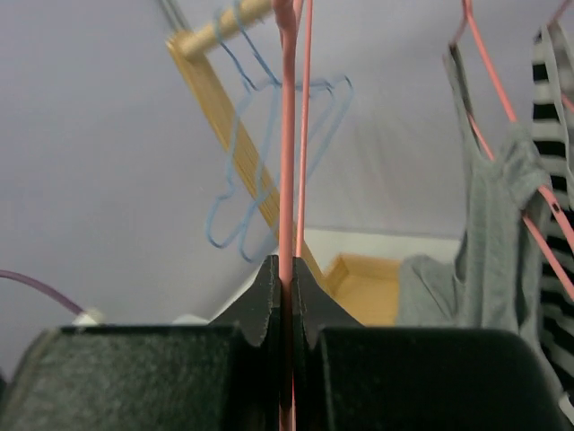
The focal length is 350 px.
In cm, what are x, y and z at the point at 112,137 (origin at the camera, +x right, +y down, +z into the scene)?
(-39.0, -17.8, 76.4)

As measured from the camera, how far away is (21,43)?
2.114 ft

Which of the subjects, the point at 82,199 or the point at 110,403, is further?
the point at 82,199

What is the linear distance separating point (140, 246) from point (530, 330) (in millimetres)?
760

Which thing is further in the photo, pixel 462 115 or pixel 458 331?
pixel 462 115

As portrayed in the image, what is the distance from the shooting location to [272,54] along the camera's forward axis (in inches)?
30.01

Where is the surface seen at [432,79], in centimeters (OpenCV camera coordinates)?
(24.0, -23.6, 58.8)

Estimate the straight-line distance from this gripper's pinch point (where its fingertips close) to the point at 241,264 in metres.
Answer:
0.90

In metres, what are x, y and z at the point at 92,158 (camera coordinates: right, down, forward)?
(-0.419, -0.129, 0.739)

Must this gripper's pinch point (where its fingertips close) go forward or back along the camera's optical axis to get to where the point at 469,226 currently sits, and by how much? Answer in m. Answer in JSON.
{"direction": "forward", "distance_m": 0.235}

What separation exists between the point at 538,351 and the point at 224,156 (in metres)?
0.82

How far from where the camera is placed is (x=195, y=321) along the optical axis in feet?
2.49

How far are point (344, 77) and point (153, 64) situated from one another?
0.46 meters

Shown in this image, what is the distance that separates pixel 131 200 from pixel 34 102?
0.846 feet

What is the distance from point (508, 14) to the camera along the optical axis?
0.47m

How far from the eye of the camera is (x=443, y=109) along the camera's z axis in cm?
61.1

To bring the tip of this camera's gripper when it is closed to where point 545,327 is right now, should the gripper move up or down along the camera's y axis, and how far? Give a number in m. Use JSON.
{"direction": "down", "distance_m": 0.078}

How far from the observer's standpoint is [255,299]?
0.317ft

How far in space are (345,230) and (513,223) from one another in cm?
72.9

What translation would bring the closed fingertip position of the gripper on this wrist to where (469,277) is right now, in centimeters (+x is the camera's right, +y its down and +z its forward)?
(21.1, 4.9, 25.8)

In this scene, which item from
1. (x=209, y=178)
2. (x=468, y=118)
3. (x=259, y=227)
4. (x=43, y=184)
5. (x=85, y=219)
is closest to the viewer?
(x=468, y=118)

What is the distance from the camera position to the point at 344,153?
2.650 ft

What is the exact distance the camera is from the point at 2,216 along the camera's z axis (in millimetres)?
638

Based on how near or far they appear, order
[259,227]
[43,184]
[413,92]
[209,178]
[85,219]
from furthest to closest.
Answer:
1. [259,227]
2. [209,178]
3. [85,219]
4. [43,184]
5. [413,92]

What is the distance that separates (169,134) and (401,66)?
0.55 metres

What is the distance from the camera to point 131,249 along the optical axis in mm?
804

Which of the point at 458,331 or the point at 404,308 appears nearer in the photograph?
the point at 458,331
